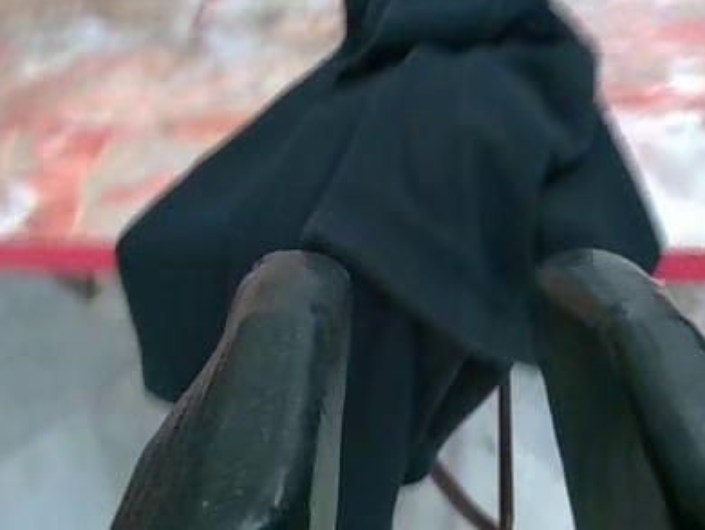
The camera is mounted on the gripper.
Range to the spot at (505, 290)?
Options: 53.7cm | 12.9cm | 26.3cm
26.3cm
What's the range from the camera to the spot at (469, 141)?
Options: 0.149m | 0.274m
0.274m
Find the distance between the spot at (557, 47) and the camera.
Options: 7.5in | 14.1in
14.1in
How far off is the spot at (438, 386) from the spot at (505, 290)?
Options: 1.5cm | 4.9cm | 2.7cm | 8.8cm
4.9cm
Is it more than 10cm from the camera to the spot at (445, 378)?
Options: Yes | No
Yes
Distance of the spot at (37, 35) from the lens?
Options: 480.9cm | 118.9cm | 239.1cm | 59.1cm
59.1cm
